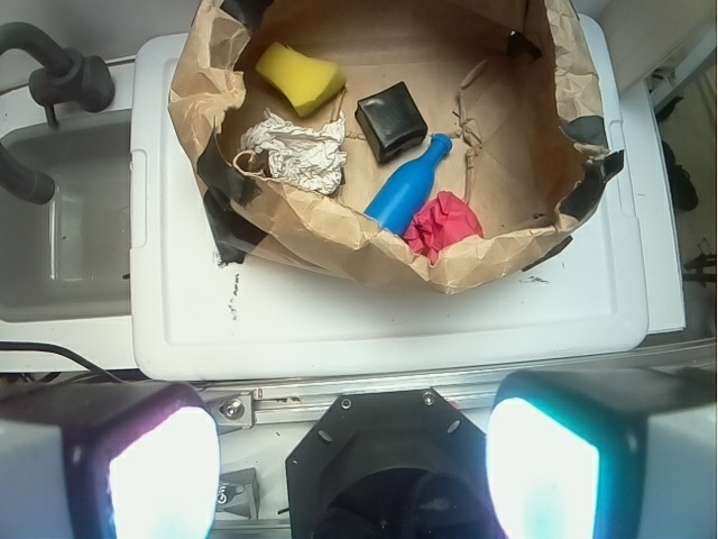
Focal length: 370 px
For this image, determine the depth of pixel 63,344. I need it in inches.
That's 11.8 inches.
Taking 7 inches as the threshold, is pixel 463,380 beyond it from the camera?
yes
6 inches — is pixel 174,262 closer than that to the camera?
no
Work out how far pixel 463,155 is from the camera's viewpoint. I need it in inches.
That's 11.6 inches.
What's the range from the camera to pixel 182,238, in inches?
The camera is 11.5 inches from pixel 182,238.
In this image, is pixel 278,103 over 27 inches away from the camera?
no
